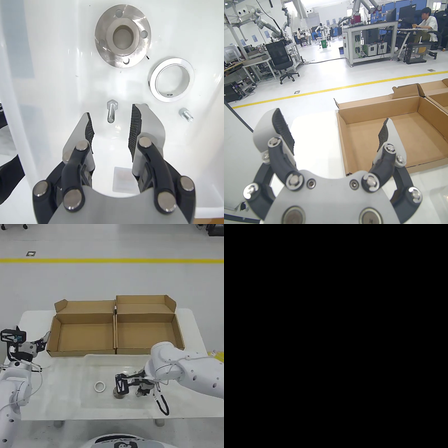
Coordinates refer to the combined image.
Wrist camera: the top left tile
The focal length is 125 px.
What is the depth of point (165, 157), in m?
0.211
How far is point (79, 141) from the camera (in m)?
0.091
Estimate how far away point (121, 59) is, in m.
0.129
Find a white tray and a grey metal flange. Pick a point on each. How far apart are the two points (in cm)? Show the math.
White tray: at (220, 128), depth ≈ 17.8 cm
Grey metal flange: at (123, 36), depth ≈ 11.0 cm
Gap across the image ≈ 17.5 cm
Depth gap = 17.8 − 11.0 = 6.8 cm
Total distance = √(gap across the image² + depth gap²) = √(17.5² + 6.8²) = 18.8 cm
